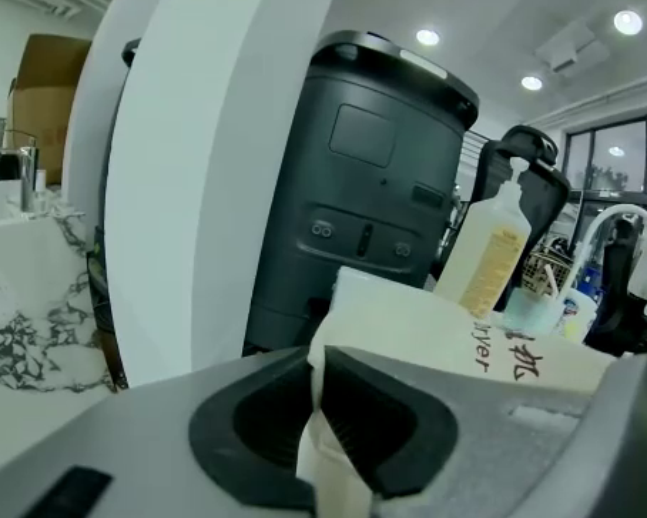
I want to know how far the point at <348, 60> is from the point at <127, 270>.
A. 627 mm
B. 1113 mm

A

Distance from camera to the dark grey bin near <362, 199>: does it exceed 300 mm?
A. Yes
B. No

A

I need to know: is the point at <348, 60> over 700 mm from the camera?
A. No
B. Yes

A

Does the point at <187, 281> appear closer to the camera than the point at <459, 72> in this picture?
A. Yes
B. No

A

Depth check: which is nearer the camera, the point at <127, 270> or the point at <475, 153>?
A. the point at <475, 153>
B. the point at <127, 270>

B

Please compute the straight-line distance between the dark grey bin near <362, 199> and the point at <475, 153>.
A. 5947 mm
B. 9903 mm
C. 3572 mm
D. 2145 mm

A

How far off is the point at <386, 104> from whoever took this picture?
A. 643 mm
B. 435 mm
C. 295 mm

B

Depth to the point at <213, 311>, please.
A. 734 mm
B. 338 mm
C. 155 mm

B

